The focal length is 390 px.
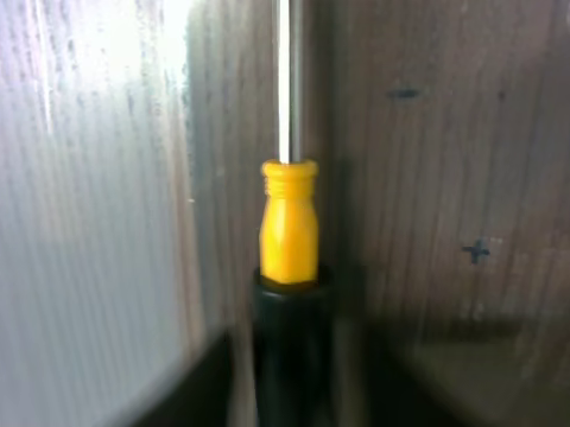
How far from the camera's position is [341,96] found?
3.04 inches

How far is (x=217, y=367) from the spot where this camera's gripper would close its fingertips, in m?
0.02

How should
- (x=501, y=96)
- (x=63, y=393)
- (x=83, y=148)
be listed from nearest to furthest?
(x=501, y=96), (x=83, y=148), (x=63, y=393)

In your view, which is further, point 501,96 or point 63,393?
point 63,393

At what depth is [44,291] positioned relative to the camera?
0.382ft

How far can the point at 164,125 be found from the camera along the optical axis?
90 mm

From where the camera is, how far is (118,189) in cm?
10.0

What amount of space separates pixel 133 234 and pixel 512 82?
3.75 inches

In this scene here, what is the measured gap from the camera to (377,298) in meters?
0.09

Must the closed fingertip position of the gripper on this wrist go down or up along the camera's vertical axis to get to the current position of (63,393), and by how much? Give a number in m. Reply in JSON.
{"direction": "down", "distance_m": 0.026}

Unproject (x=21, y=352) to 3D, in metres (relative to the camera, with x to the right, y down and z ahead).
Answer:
(-0.086, 0.046, 0.128)

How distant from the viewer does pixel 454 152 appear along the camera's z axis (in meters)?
0.08

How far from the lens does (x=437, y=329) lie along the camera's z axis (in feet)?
0.30

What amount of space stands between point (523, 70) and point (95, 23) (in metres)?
0.09

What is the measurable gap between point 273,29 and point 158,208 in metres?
0.05

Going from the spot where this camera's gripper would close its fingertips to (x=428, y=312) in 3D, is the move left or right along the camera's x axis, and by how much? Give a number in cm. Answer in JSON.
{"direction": "right", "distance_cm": 3.1}

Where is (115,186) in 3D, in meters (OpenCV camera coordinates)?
(-0.043, -0.007, 0.099)

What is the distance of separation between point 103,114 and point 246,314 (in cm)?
6.1

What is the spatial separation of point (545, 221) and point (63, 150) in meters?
0.12

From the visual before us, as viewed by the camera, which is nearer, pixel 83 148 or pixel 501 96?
pixel 501 96

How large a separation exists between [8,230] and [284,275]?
0.09 metres

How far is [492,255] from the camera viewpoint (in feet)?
0.28

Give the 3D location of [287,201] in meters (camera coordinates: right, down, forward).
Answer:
(0.001, -0.002, 0.074)

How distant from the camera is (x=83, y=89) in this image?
9.2 cm

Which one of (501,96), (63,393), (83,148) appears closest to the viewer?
(501,96)

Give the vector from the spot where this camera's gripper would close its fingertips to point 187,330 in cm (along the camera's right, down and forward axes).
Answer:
(-3.1, -0.1, 1.5)
